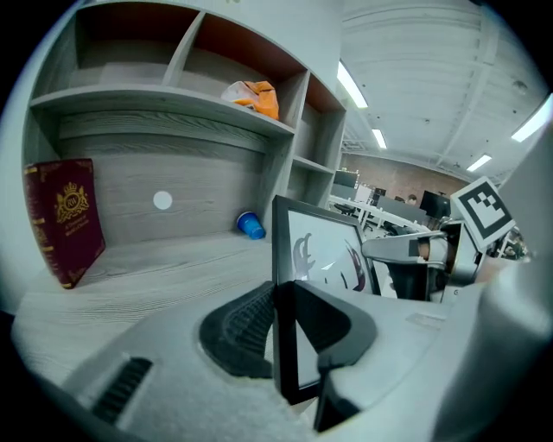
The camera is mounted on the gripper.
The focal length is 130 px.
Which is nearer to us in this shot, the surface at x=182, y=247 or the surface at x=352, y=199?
The surface at x=182, y=247.
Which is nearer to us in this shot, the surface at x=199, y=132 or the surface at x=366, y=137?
The surface at x=199, y=132.
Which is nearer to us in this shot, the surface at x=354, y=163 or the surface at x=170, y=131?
The surface at x=170, y=131.
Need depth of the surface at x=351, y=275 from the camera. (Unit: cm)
That's 14.3 cm.
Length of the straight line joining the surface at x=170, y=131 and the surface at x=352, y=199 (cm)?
Best guess: 276.1 cm.
